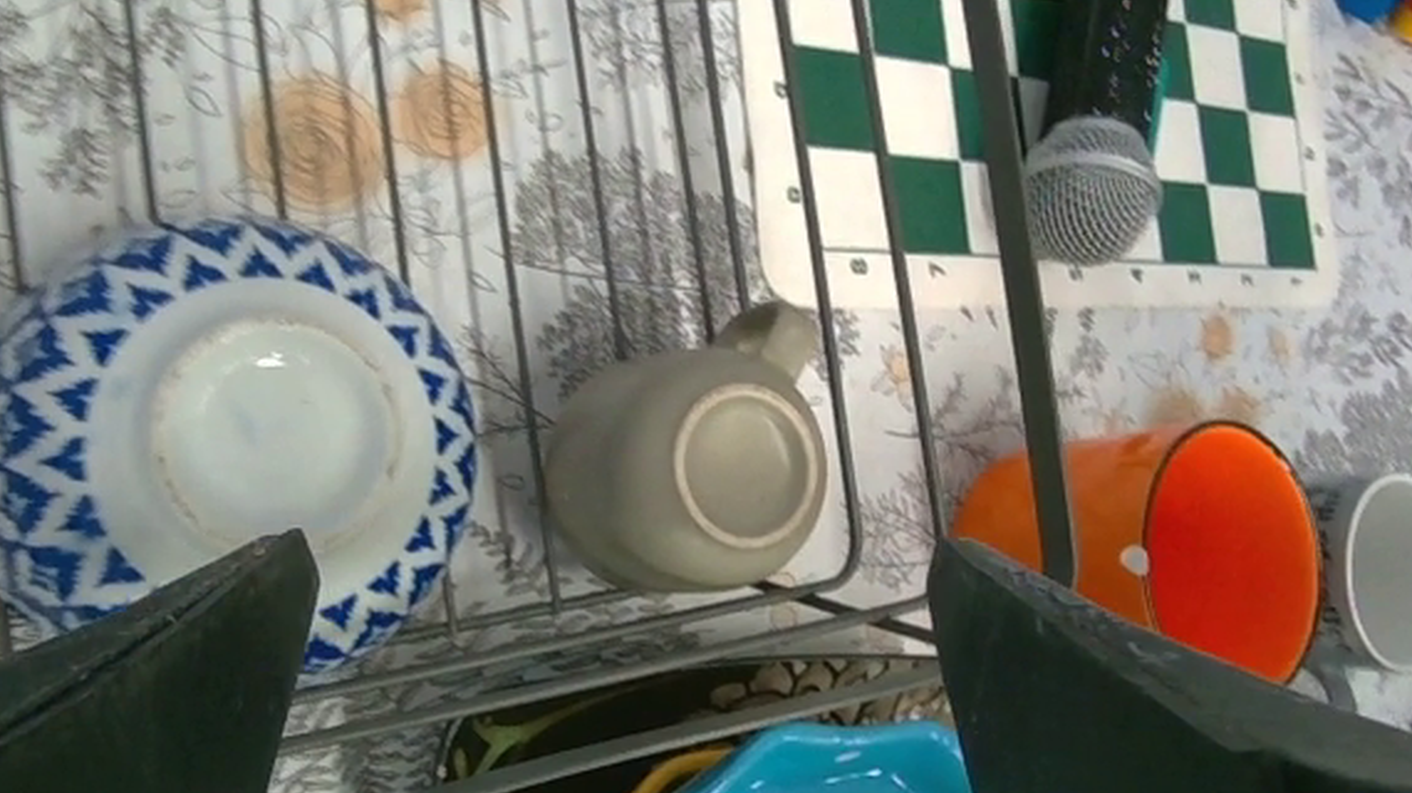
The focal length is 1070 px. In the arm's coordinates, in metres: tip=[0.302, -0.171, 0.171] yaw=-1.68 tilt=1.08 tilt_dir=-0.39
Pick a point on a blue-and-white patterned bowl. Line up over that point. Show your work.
Blue-and-white patterned bowl: at (216, 390)
Going straight down, the gripper lands at: (418, 563)
Gap right in the picture ≈ -0.046 m
Gap up in the picture ≈ 0.032 m
Picture right, in the arm's axes = (cos(yaw), sin(yaw)) = (cos(-1.68), sin(-1.68)) = (-0.109, -0.994)
Picture up, in the arm's axes = (-sin(yaw), cos(yaw)) = (0.994, -0.109)
Move = gap right × picture right + gap up × picture up = -0.046 × (-0.109, -0.994) + 0.032 × (0.994, -0.109) = (0.037, 0.042) m
Goal = tip + move = (0.302, -0.171) + (0.037, 0.042) = (0.339, -0.129) m
Distance to move = √(0.037² + 0.042²) = 0.056 m
Lined up already (within 0.02 m)? 0.056 ≥ 0.02, so no
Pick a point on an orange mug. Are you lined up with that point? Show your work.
Orange mug: at (1195, 524)
Going straight down, the gripper lands at: (418, 563)
Gap right in the picture ≈ 0.285 m
Gap up in the picture ≈ 0.016 m
Picture right, in the arm's axes = (cos(yaw), sin(yaw)) = (cos(-1.68), sin(-1.68)) = (-0.109, -0.994)
Picture up, in the arm's axes = (-sin(yaw), cos(yaw)) = (0.994, -0.109)
Move = gap right × picture right + gap up × picture up = 0.285 × (-0.109, -0.994) + 0.016 × (0.994, -0.109) = (-0.015, -0.285) m
Goal = tip + move = (0.302, -0.171) + (-0.015, -0.285) = (0.287, -0.456) m
Distance to move = √((-0.015)² + (-0.285)²) = 0.285 m
Lined up (within 0.02 m)? 0.285 ≥ 0.02, so no
